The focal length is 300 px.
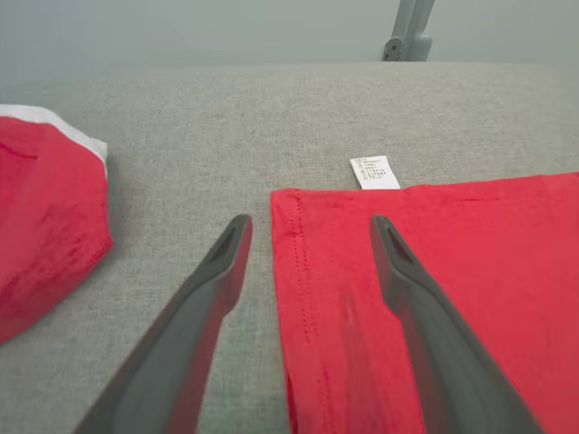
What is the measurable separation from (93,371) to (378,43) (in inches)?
25.87

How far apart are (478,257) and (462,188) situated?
4.7 cm

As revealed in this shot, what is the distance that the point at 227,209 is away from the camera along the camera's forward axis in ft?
0.597

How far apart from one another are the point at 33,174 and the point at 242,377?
0.142m

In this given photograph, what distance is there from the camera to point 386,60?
59.6 cm

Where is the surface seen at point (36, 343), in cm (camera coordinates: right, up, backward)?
(-12.3, -6.2, -14.5)

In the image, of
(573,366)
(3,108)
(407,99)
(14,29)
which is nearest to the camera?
(573,366)

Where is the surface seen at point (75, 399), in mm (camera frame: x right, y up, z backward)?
(-96, -82, -133)

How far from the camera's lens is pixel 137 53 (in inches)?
21.52

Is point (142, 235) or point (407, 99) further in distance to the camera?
point (407, 99)

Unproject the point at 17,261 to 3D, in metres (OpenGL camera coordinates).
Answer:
(-0.117, -0.019, -0.127)

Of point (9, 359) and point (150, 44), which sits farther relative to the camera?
point (150, 44)

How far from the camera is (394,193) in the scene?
7.20 inches

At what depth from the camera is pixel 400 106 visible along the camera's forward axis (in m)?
0.239

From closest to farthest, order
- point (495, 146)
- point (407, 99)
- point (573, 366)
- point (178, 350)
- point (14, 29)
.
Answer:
1. point (178, 350)
2. point (573, 366)
3. point (495, 146)
4. point (407, 99)
5. point (14, 29)

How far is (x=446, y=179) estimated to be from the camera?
193 millimetres

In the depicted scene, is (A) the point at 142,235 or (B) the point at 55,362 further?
(A) the point at 142,235

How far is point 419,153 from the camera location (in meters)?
0.207

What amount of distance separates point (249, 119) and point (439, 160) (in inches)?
5.66

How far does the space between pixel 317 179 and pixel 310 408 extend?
0.127 m

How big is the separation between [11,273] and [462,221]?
0.749ft

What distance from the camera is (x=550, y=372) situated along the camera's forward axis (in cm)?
13.3

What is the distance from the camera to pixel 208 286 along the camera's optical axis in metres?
0.077
